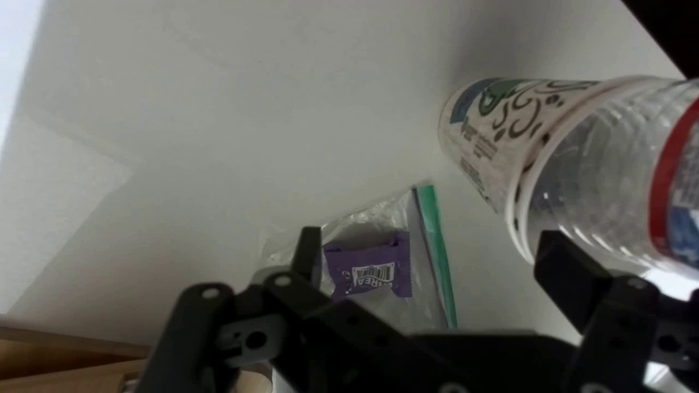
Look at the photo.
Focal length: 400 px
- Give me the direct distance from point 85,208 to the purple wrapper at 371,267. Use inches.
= 7.1
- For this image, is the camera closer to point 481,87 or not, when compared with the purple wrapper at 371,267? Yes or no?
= yes
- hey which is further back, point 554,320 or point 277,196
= point 554,320
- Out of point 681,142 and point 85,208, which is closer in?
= point 681,142
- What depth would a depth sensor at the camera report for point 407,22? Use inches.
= 9.1
